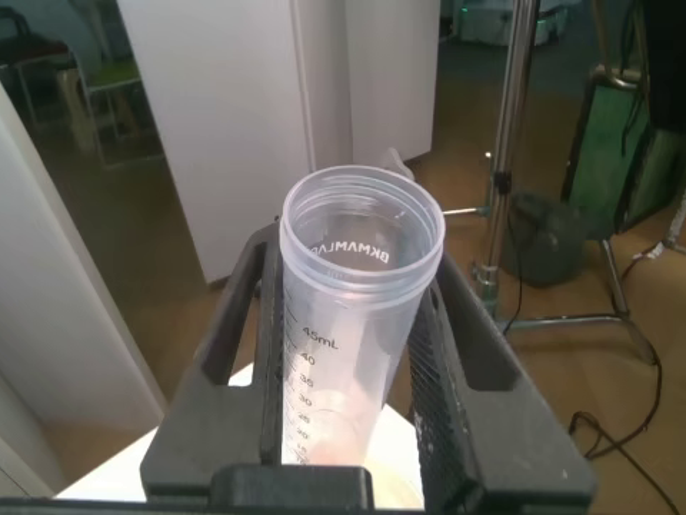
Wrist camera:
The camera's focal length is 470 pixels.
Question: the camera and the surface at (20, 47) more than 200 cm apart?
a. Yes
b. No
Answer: a

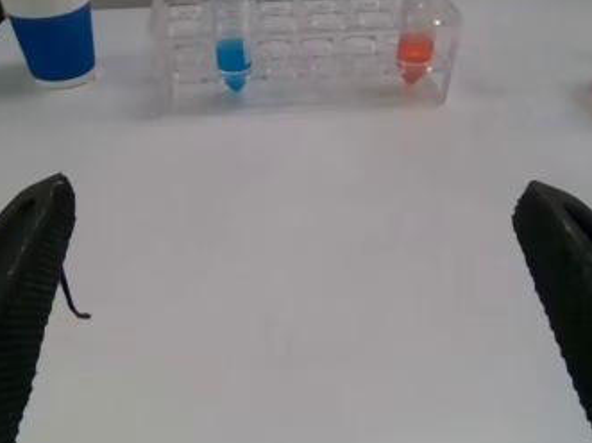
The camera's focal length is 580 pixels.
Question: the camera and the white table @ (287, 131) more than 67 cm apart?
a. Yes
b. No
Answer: b

